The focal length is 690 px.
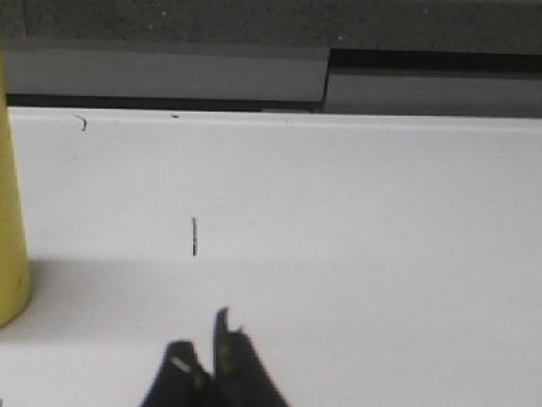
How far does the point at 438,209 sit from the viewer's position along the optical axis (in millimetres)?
450

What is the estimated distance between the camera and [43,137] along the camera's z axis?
483 millimetres

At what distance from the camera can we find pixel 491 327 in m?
0.362

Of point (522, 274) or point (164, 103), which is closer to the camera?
point (522, 274)

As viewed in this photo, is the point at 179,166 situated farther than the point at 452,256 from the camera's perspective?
Yes

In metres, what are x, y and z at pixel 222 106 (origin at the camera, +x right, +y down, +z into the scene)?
(-0.039, -0.077, 0.549)

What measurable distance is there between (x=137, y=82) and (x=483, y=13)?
0.254 metres

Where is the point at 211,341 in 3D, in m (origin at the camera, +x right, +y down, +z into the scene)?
(-0.029, 0.066, 0.333)

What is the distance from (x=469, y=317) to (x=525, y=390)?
0.160 feet

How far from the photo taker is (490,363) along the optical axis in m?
0.340

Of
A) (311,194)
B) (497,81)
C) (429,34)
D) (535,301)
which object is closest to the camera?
(535,301)

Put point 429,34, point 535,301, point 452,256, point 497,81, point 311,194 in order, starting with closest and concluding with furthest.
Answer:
point 535,301, point 452,256, point 311,194, point 429,34, point 497,81

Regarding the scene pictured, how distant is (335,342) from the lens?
13.41 inches

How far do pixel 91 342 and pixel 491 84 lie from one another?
0.382m

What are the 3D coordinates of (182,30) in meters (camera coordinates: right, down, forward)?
(-0.063, -0.124, 0.495)

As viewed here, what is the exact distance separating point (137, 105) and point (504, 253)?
0.943 feet

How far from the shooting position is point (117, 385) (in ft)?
0.994

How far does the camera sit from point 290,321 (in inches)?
13.78

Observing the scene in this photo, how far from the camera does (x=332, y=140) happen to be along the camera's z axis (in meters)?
0.517

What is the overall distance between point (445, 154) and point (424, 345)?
20.1 cm

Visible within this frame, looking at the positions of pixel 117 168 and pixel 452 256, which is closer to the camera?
pixel 452 256

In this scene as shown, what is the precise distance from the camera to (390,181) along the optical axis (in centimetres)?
47.5

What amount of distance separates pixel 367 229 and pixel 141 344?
163mm
